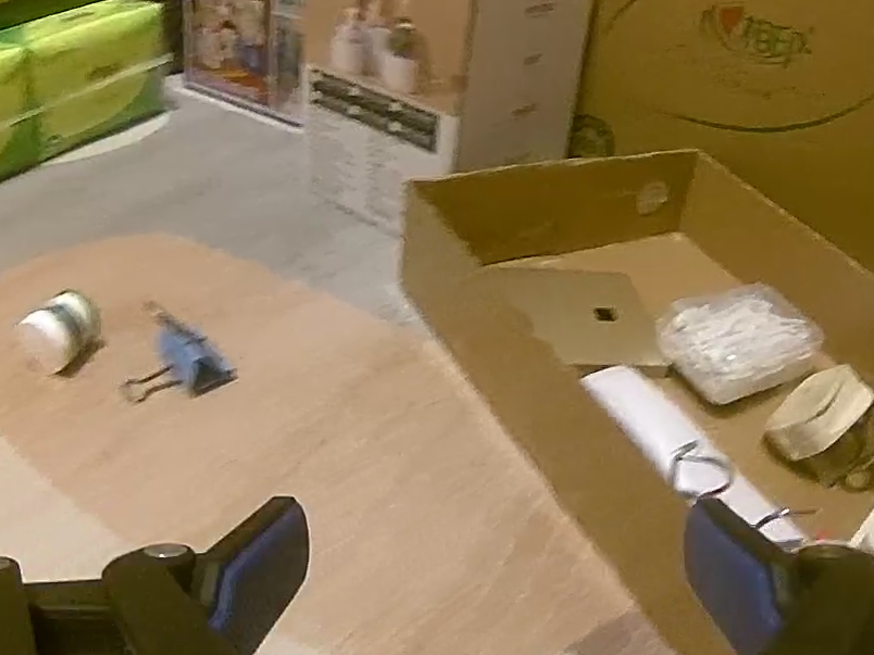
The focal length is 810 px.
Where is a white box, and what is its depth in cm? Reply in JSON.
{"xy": [451, 57], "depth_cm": 42.6}
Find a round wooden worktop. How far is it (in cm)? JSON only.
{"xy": [326, 453], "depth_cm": 35.0}
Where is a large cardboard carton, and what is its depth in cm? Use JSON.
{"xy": [826, 29], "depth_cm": 44.0}
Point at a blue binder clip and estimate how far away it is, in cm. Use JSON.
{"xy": [185, 368], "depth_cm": 36.7}
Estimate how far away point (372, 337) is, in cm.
42.2
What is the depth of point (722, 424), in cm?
39.8
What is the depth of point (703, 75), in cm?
49.5
